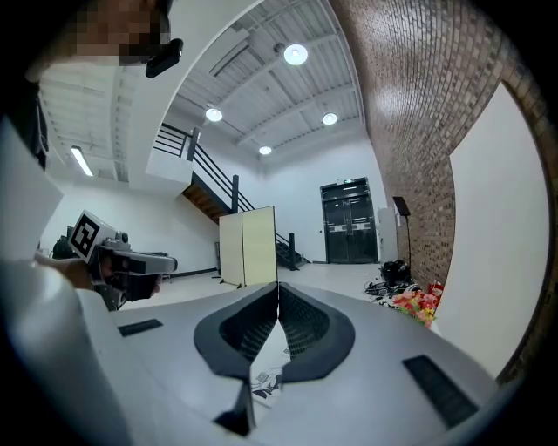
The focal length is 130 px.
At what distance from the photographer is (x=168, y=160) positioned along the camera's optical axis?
2.313 meters

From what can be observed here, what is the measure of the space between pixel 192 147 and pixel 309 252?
552.6cm

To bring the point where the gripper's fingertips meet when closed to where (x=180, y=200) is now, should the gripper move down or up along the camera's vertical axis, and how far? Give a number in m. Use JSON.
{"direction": "up", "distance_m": 0.687}

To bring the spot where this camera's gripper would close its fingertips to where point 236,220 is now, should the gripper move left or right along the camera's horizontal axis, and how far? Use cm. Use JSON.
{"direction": "left", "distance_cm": 103.1}

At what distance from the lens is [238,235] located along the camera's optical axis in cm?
304.9

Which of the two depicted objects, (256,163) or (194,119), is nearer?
(194,119)

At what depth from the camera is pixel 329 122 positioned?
4015 mm

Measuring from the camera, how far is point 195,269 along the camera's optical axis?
12.415 ft

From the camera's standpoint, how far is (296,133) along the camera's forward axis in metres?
5.674

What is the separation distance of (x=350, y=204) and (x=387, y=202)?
1.398m

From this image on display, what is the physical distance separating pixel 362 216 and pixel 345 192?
116.9 centimetres

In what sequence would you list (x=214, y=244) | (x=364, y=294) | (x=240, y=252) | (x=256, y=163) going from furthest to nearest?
(x=256, y=163) → (x=214, y=244) → (x=240, y=252) → (x=364, y=294)

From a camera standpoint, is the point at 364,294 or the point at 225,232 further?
the point at 225,232

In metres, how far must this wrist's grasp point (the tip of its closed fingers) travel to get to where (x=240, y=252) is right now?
3.096

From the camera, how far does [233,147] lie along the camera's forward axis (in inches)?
219.05

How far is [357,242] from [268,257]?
12.255 ft

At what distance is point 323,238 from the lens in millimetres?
5210

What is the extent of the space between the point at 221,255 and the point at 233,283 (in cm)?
81.6

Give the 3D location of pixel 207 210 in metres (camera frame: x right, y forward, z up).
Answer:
(-2.530, 4.264, 0.347)

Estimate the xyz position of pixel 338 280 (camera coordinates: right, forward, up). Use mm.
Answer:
(1514, 3015, -1528)

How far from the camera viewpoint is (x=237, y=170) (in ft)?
18.496

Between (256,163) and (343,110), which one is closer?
(343,110)

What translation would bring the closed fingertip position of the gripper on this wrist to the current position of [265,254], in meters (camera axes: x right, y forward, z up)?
(-0.274, 2.507, -0.652)

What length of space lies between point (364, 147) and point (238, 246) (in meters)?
5.936

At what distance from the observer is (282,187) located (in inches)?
250.50

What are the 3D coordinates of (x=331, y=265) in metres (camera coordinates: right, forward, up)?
(2.027, 4.735, -1.743)

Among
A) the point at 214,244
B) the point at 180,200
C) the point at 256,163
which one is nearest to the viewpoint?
the point at 180,200
